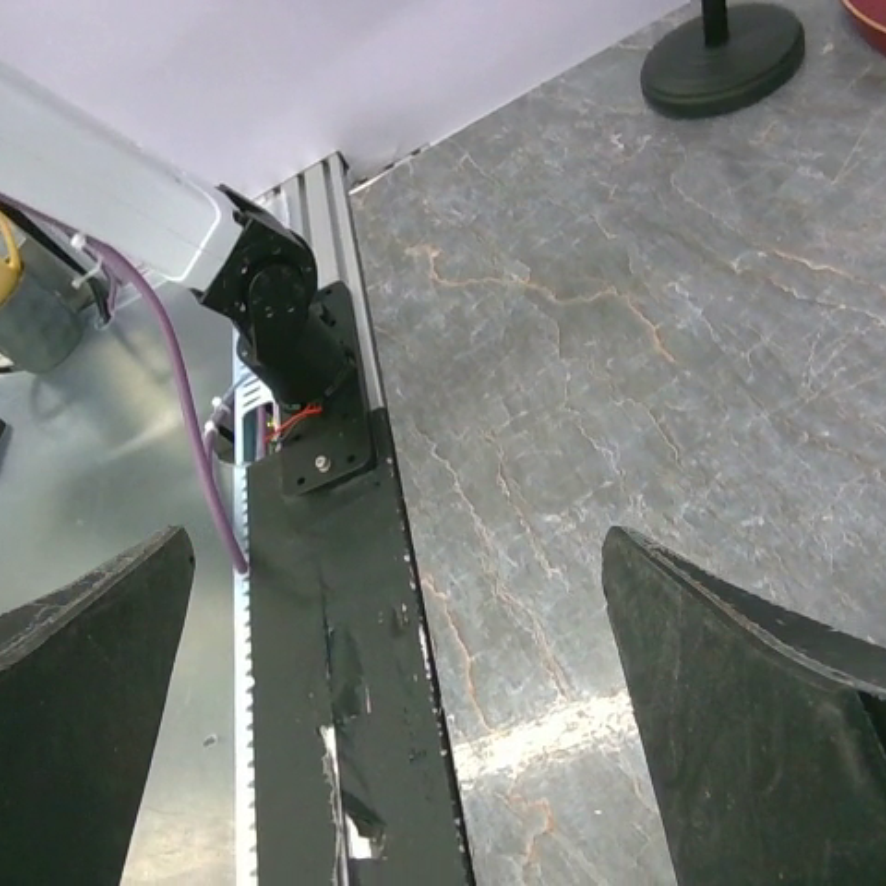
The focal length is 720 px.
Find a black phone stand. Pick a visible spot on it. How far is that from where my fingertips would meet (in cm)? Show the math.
Where the fingertips would meet: at (397, 545), depth ≈ 14.9 cm
Black phone stand: at (728, 56), depth ≈ 51.8 cm
Forward = object depth − fingertip depth = 51.8 − 14.9 = 36.9 cm
Right of the fingertips ≈ 23.5 cm
Down from the fingertips ≈ -30.3 cm
Straight-line distance = √(forward² + right² + down²) = √(36.9² + 23.5² + (-30.3)²) = 53.2 cm
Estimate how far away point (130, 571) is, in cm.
11.8
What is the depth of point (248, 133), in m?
0.718
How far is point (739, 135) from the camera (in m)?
0.496
